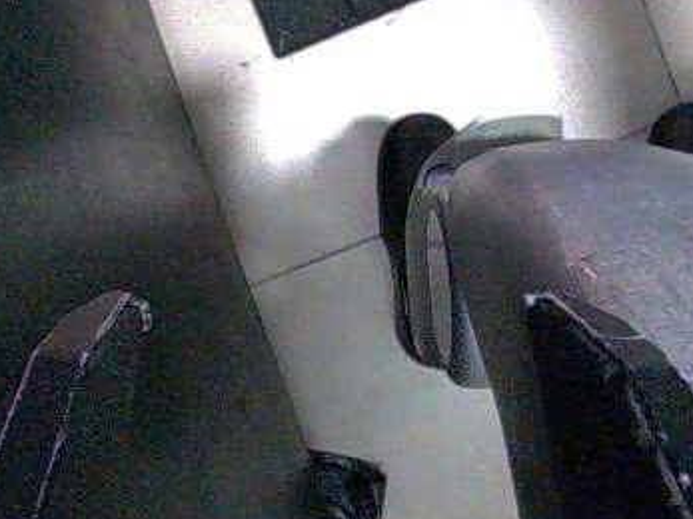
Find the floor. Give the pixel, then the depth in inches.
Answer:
(478,78), 25.6 inches
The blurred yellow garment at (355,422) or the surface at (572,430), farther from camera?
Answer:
Not in frame.
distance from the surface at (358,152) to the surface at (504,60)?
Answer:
5.3 inches.
